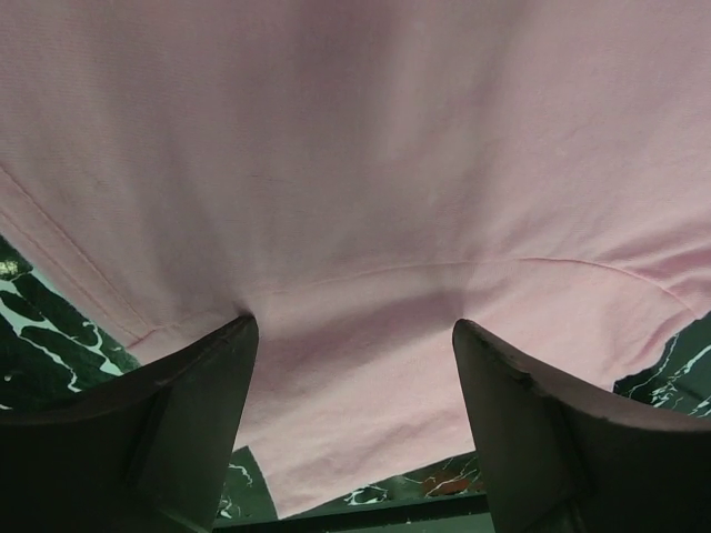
<question>Depth estimate for the pink cloth located at (356, 167), please. A rough figure will do.</question>
<answer>114 millimetres</answer>
<question>Next, the distance between pixel (664, 324) and pixel (438, 114). A rough figure will do.</question>
<answer>155 millimetres</answer>
<question>What depth would a depth sensor at the camera report for pixel (43, 255)? A rough figure will do.</question>
<answer>115 millimetres</answer>
